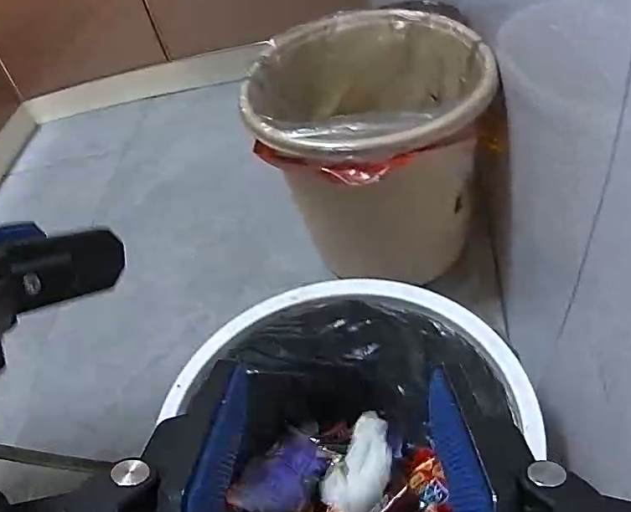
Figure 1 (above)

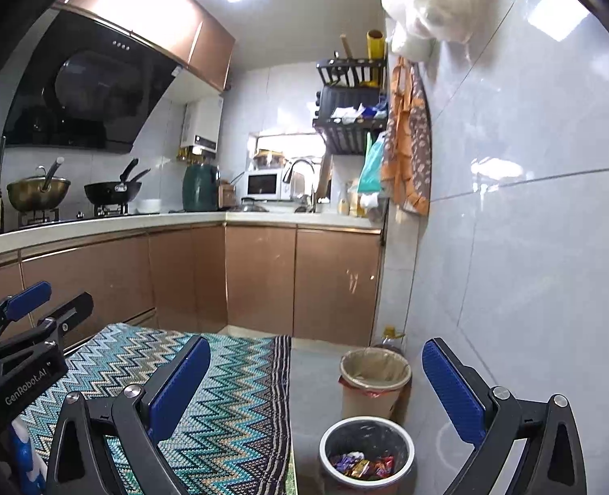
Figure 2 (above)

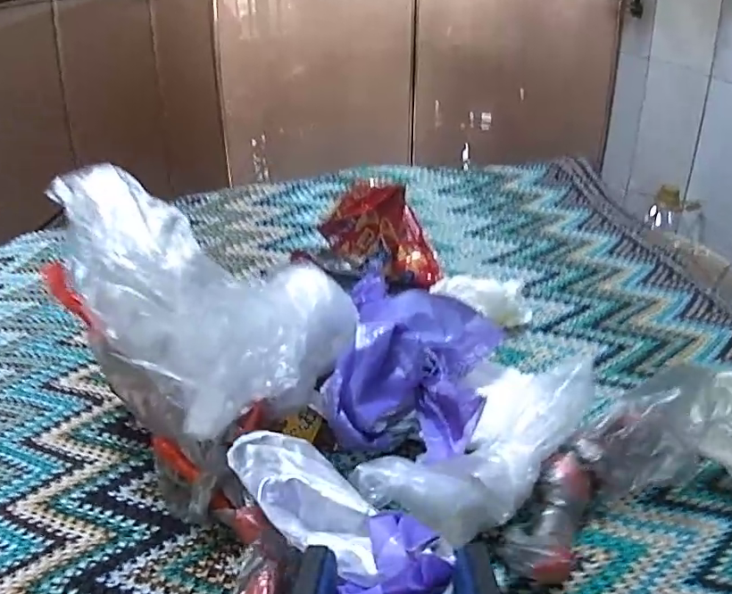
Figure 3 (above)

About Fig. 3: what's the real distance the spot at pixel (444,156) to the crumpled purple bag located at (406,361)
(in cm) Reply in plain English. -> Looks like 114.1 centimeters.
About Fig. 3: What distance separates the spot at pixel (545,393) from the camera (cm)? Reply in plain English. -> Its depth is about 21.8 centimeters.
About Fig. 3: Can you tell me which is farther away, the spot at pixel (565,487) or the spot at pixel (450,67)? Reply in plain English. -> The more distant is the spot at pixel (450,67).
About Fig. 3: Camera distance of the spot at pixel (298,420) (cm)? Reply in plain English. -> About 20.0 centimeters.
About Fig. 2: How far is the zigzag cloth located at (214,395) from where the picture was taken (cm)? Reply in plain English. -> Roughly 41.4 centimeters from the viewpoint.
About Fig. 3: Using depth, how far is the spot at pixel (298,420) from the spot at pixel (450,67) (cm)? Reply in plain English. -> Around 113.6 centimeters, point to point.
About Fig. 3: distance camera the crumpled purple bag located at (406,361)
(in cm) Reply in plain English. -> Approximately 20.3 centimeters.
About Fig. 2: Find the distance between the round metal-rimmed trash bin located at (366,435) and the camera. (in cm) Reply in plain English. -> Its depth is about 56.5 centimeters.
